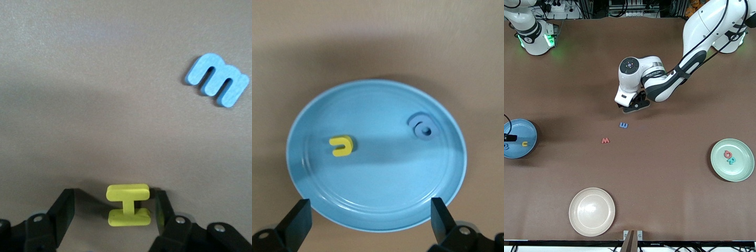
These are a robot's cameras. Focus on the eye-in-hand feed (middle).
[request] Is the sky-blue plate at column 373, row 99 nearer than 13 centimetres to the camera or not?
[reply] no
[request] Camera distance of the spot at pixel column 365, row 52, in cm? Leave out the unit.
[reply] 20.0
[request] Which is nearest the camera out of the spot at pixel column 474, row 98 and the spot at pixel column 384, row 178?
[reply] spot at pixel column 474, row 98
